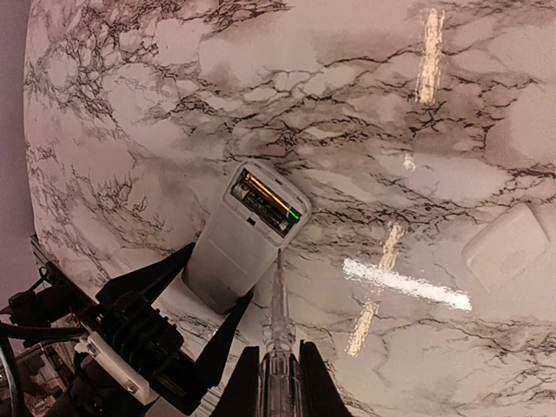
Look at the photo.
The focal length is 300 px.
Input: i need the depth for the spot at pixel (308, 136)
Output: It's about 17.8 centimetres away.
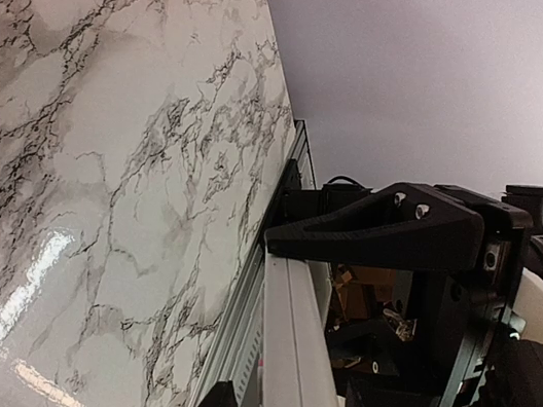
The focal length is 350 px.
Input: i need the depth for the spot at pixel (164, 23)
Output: It's about 26.4 centimetres away.
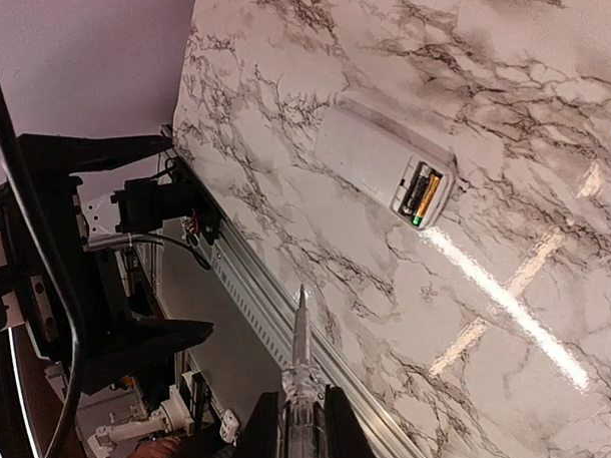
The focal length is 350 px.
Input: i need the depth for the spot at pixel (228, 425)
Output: It's about 67.8 centimetres away.
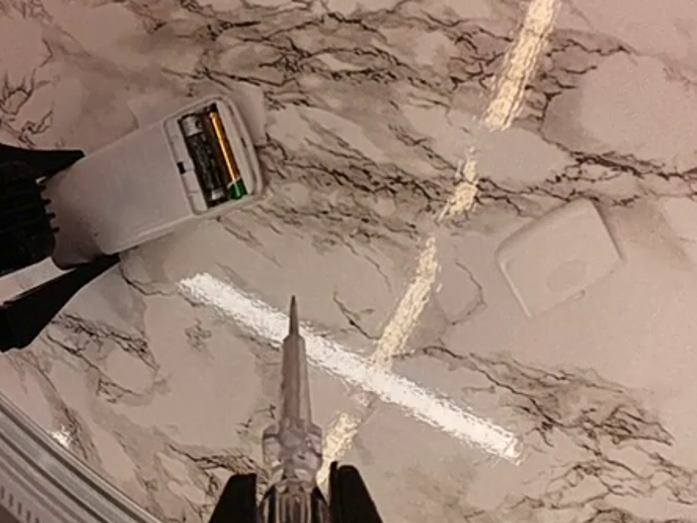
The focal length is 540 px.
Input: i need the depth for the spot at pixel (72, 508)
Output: It's about 34.7 centimetres away.
